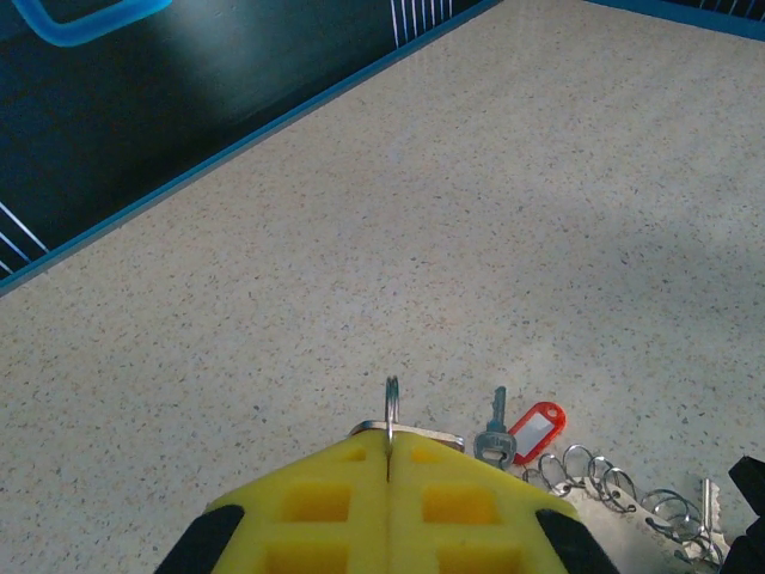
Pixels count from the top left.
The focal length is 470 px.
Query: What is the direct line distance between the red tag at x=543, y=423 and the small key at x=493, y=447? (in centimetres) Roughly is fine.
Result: Approximately 4 cm.
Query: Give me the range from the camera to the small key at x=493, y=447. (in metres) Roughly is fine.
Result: Around 0.29 m.
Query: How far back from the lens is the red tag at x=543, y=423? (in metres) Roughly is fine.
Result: Approximately 0.29 m.
